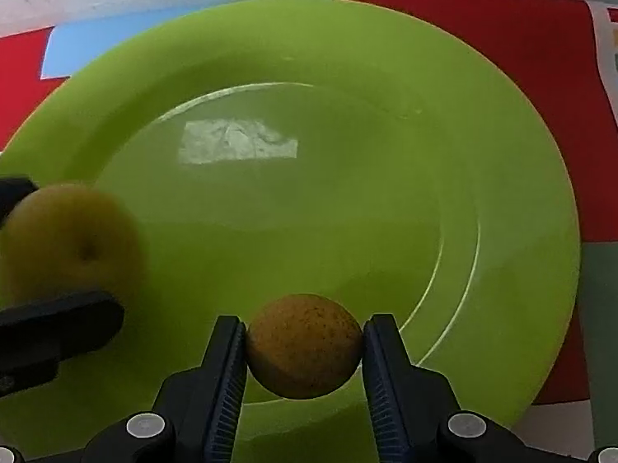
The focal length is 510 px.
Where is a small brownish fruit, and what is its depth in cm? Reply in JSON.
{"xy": [303, 345], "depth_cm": 10.8}
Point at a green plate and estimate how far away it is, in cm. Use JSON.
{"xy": [330, 148], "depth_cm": 18.9}
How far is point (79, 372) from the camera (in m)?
0.142
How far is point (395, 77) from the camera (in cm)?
19.6
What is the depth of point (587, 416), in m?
0.126
